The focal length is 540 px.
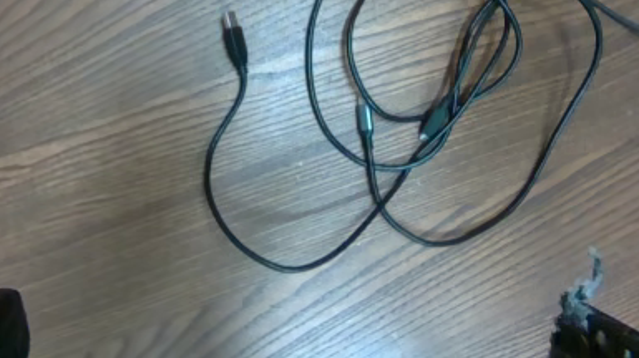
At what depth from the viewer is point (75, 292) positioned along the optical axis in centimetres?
41.2

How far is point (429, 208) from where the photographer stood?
44.9 cm

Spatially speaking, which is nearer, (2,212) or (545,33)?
(2,212)

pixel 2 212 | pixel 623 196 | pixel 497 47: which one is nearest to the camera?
pixel 2 212

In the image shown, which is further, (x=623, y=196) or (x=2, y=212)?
(x=623, y=196)

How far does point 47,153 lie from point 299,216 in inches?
7.79

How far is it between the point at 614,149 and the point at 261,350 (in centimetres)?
34.2

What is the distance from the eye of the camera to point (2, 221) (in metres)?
0.397

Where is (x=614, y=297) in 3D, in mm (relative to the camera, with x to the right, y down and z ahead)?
(256, 102, 487)

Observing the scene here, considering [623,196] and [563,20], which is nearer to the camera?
[563,20]

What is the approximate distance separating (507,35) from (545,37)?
3.6 cm

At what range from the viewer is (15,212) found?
39.8 cm

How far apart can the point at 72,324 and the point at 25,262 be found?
0.059 meters

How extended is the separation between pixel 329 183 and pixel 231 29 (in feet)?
0.468

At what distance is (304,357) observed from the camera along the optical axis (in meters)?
0.448

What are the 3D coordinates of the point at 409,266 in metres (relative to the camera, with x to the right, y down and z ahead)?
(0.073, 0.070, 0.453)

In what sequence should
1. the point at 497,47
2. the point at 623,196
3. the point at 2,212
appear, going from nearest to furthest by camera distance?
the point at 2,212, the point at 497,47, the point at 623,196

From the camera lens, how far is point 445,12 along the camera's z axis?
431 mm

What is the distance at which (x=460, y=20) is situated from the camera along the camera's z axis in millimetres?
434

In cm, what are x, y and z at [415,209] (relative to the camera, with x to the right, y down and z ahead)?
(7.8, 2.4, 44.8)

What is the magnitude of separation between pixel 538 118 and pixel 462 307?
0.170 metres

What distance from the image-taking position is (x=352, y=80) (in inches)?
16.77

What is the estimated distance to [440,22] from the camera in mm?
431
